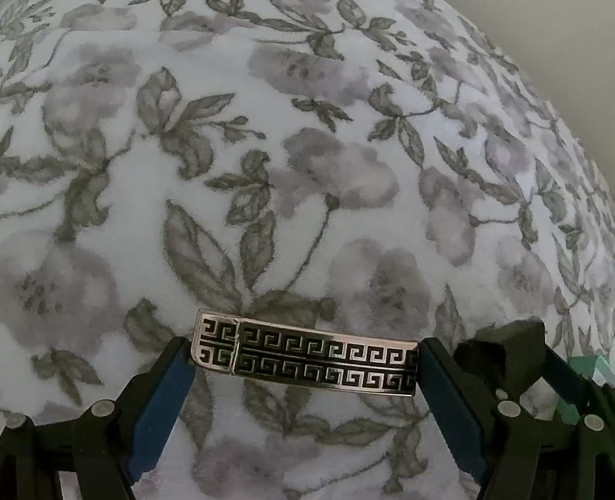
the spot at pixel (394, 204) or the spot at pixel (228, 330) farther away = spot at pixel (394, 204)
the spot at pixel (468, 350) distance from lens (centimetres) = 16
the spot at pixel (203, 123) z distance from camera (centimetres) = 16
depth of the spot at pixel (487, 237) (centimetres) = 20
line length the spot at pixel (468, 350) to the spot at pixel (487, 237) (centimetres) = 8
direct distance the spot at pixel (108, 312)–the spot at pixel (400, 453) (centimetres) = 16
